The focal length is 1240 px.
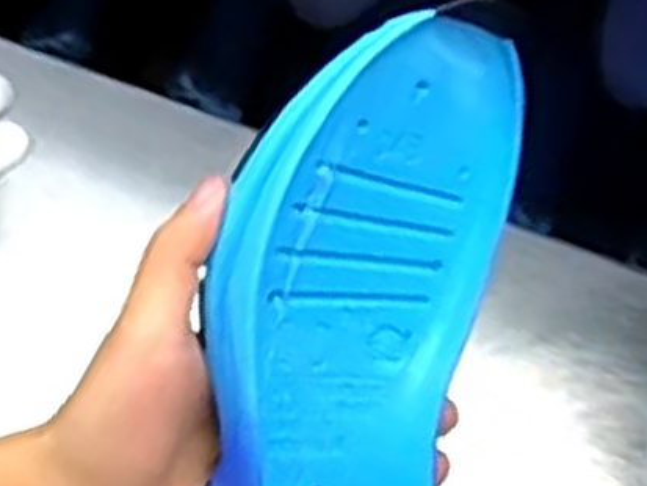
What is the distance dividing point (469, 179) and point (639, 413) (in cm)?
29.2

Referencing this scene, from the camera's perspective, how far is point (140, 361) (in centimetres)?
34.3

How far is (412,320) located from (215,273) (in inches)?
2.81

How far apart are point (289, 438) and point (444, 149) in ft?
0.327

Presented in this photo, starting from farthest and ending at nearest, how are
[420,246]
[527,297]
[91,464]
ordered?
[527,297] > [420,246] > [91,464]

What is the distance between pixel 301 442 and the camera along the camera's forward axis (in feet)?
1.225

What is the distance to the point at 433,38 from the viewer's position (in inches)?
14.47

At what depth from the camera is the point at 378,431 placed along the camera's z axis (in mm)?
386

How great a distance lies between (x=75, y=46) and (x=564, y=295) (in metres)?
0.318

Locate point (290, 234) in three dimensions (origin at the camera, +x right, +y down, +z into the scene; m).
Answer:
(-0.010, -0.002, 0.362)

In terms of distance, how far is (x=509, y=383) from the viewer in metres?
0.651

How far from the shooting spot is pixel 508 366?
652 millimetres

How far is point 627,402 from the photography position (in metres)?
0.644

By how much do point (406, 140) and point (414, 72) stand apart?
0.020m

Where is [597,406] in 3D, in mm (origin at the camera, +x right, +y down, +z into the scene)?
(138, 84, 646)

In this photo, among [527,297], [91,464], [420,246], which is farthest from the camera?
[527,297]

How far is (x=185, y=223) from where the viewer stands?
35.4 centimetres

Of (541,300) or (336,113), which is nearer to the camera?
(336,113)

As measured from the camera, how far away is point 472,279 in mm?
395

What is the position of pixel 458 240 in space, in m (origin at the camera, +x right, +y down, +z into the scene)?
(0.042, -0.001, 0.396)

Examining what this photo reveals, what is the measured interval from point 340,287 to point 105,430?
3.29 inches

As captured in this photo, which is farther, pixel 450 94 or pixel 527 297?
pixel 527 297

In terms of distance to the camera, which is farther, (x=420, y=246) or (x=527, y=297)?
(x=527, y=297)
